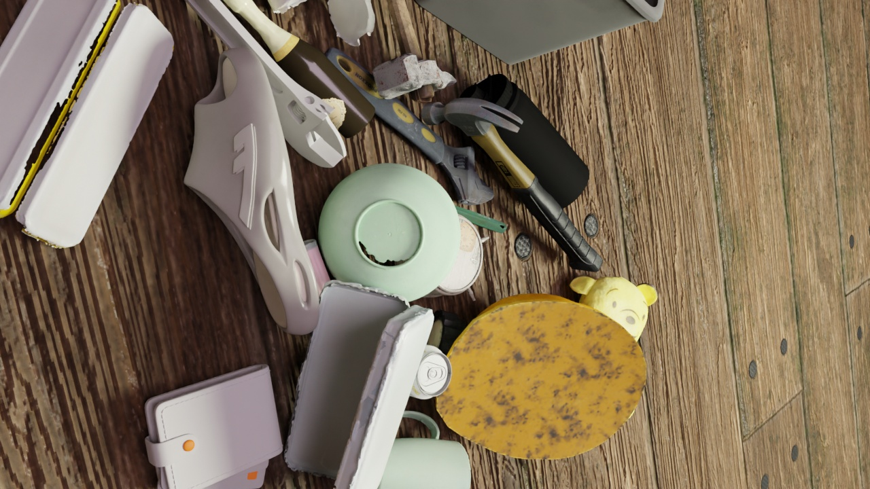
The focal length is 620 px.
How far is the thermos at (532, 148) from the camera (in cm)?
78.6
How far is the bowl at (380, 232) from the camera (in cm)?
62.7
